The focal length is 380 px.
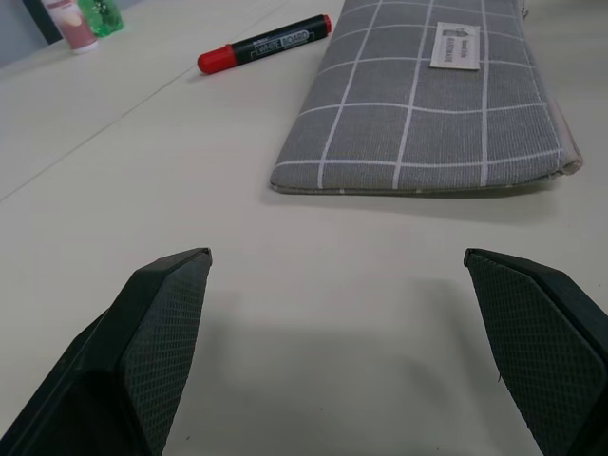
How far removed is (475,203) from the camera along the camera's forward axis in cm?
15.1

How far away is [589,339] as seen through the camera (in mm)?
60

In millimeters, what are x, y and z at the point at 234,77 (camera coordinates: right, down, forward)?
(-60, -133, 324)

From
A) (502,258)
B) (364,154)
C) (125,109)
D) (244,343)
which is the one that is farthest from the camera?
(125,109)

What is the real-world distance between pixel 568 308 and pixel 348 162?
0.115 meters

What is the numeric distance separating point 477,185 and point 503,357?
8.1cm

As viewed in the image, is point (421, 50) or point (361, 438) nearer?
point (361, 438)

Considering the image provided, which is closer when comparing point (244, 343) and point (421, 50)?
point (244, 343)

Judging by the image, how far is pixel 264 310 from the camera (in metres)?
0.135

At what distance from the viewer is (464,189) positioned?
150 millimetres

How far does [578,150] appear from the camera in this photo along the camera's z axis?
0.473ft

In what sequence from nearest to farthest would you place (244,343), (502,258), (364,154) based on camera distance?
1. (502,258)
2. (244,343)
3. (364,154)

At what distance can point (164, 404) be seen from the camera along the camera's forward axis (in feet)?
0.238

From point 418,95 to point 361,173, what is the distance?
0.057m

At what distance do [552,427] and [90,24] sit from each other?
27.44 inches

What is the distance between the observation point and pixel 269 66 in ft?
1.063

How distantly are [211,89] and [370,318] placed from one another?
261 millimetres

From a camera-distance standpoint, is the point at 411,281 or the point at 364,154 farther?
the point at 364,154

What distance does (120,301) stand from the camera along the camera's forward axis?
6.9 centimetres

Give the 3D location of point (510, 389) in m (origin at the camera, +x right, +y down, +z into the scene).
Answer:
(0.045, 0.034, 0.081)

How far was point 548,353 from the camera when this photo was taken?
2.69 inches

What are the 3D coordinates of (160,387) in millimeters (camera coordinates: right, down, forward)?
(-27, 29, 70)

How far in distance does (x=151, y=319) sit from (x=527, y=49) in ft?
0.763
